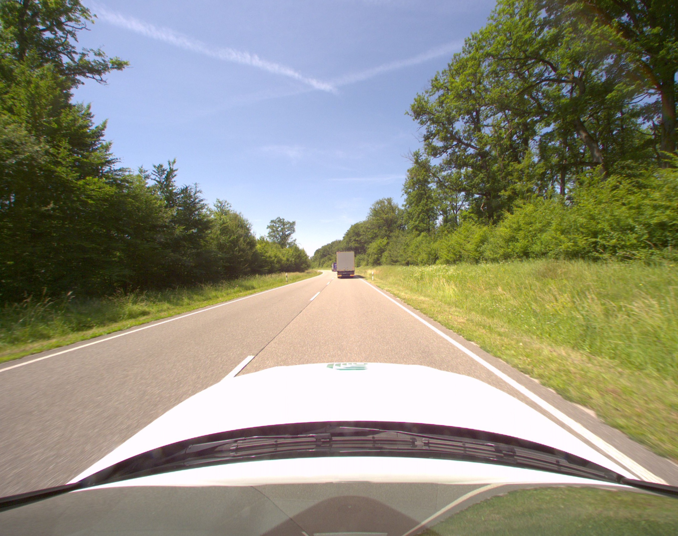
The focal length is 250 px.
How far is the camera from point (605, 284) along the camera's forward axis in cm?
696

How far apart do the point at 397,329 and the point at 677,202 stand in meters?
8.75

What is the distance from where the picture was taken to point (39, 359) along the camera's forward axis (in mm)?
4514

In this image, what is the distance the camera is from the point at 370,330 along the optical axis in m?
6.11

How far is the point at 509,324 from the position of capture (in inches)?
264

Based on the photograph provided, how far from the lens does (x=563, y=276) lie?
886 cm

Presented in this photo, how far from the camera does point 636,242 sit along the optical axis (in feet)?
26.5

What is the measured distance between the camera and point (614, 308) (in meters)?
6.11

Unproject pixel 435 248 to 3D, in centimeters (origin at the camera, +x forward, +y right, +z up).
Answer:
(2793, 1015, 198)

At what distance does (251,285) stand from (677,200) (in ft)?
76.5

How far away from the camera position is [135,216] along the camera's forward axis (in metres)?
14.0

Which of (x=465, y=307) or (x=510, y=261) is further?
(x=510, y=261)

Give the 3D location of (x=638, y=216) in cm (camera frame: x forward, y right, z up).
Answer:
(784, 910, 153)

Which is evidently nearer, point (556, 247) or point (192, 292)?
point (556, 247)

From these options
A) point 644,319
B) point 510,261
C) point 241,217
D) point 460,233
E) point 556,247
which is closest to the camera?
point 644,319

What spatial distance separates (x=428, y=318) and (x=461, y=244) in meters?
16.4

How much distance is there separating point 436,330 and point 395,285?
1437 centimetres

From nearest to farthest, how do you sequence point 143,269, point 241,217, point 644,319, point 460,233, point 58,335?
point 644,319 < point 58,335 < point 143,269 < point 460,233 < point 241,217

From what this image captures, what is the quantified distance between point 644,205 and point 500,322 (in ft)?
22.0

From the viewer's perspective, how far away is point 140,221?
48.8 feet

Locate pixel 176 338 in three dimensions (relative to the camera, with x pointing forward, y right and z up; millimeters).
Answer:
(5667, -3725, -1594)

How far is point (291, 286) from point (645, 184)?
21.0 m

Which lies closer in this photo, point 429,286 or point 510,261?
point 510,261
